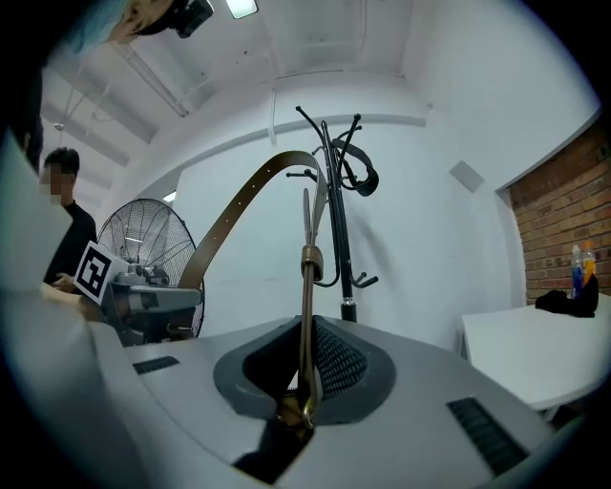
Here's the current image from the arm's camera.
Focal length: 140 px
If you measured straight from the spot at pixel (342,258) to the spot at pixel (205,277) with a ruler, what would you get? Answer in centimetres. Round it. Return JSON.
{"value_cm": 90}

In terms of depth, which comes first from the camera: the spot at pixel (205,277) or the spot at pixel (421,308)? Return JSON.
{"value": "spot at pixel (421,308)"}

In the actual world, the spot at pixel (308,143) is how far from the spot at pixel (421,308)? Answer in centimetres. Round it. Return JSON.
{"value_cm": 122}

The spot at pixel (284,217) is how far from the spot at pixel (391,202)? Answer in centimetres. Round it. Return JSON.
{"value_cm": 62}

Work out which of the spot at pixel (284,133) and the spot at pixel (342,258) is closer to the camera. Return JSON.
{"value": "spot at pixel (342,258)"}

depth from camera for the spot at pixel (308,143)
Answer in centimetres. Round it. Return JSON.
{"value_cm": 88}

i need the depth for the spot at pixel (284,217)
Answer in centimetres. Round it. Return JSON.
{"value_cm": 81}

